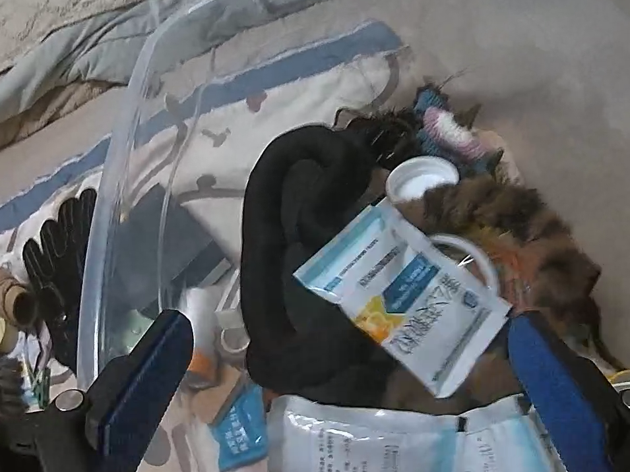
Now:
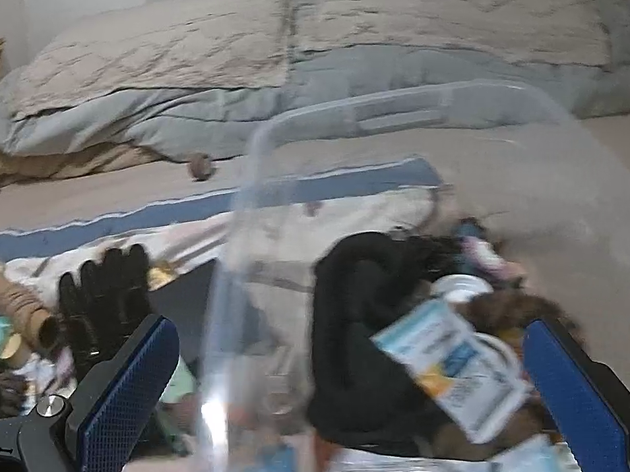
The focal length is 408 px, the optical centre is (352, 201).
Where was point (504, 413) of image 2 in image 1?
[473, 350]
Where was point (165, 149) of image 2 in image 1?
[112, 76]
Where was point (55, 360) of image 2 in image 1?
[38, 333]
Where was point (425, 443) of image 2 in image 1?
[379, 391]
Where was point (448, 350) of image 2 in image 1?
[396, 274]
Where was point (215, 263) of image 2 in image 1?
[161, 187]
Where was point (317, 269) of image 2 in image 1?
[249, 182]
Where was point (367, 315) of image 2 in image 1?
[302, 235]
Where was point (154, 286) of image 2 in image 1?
hidden
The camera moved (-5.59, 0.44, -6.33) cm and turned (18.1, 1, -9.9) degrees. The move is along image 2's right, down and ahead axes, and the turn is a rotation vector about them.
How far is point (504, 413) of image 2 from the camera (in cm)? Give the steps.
Match in image 1: (473, 350)
Lens distortion: too large to triangulate
Depth by eye ≈ 21.6 cm
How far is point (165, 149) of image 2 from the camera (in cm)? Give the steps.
Match in image 1: (112, 76)
Lens distortion: too large to triangulate
Depth by eye ≈ 72.4 cm
